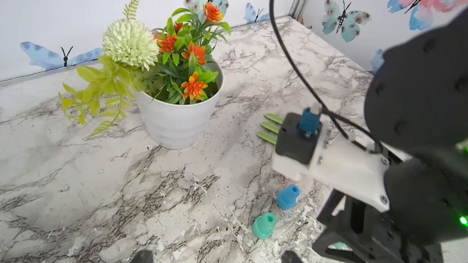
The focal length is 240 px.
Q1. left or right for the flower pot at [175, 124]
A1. left

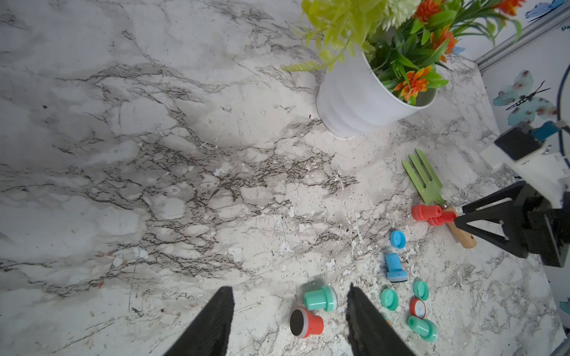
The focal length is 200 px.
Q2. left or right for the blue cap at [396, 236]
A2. right

